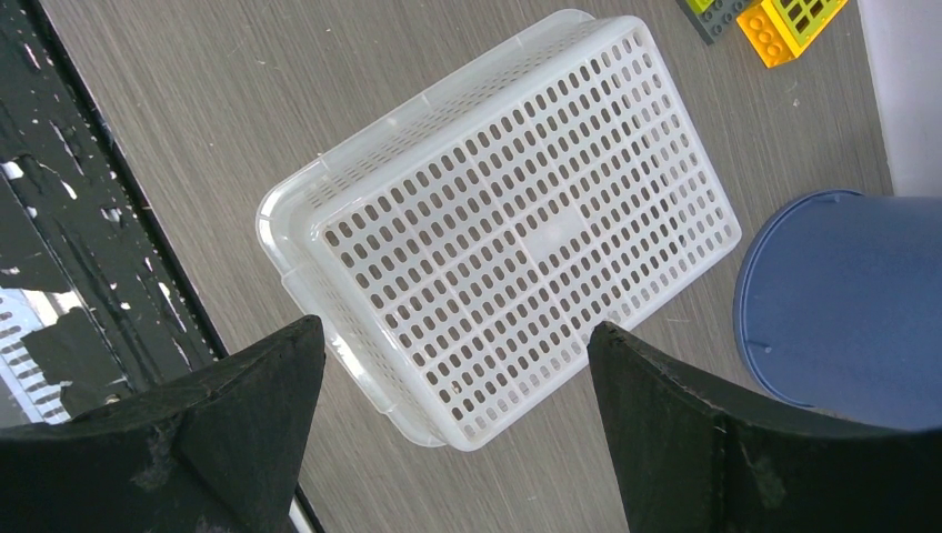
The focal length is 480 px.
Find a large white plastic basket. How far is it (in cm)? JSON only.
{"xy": [514, 215], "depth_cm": 31.7}
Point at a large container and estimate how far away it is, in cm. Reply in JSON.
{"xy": [839, 291], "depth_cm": 41.5}
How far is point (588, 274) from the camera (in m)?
0.34
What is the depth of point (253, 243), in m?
0.37
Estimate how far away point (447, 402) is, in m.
0.32
